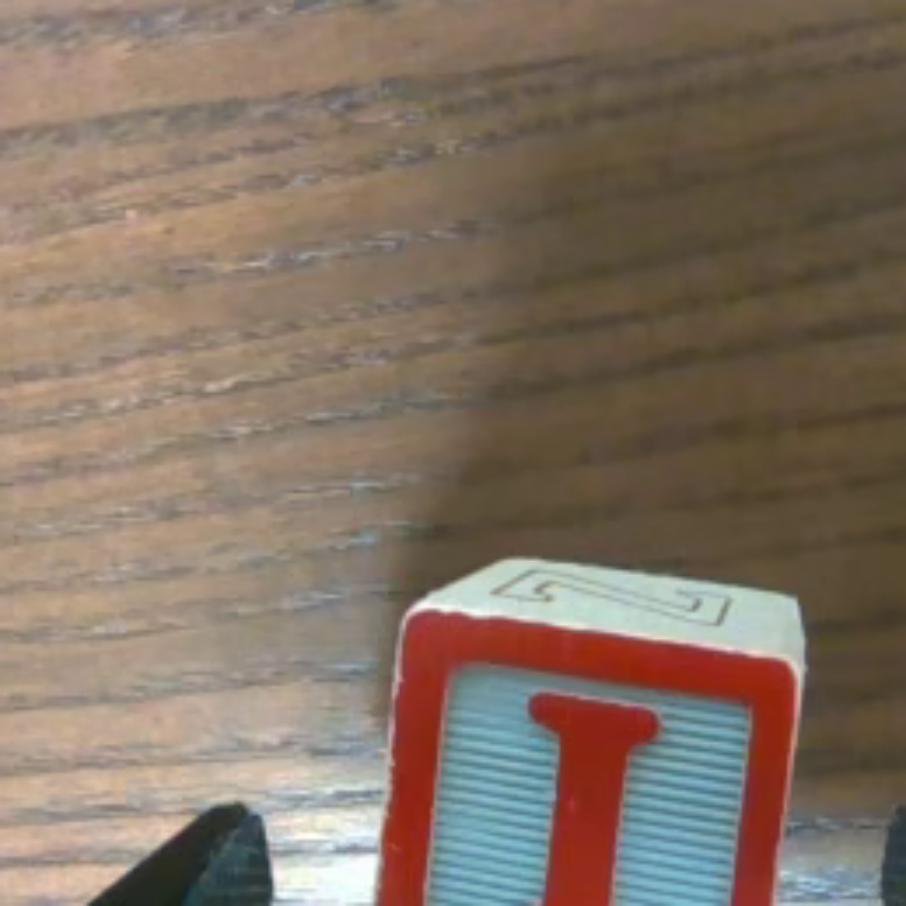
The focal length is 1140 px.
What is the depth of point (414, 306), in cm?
11.5
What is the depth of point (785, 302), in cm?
10.8
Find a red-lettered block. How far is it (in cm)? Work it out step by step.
Location: (592, 683)
Edges: (394, 771), (782, 823)
Apparent size = sqrt((782 - 394)^2 + (823 - 771)^2) = 391 px
Real size ≈ 2.7 cm
Distance = focal length * real size / apparent size = 1140 * 2.7 / 391 = 7.9 cm
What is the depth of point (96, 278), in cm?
12.1
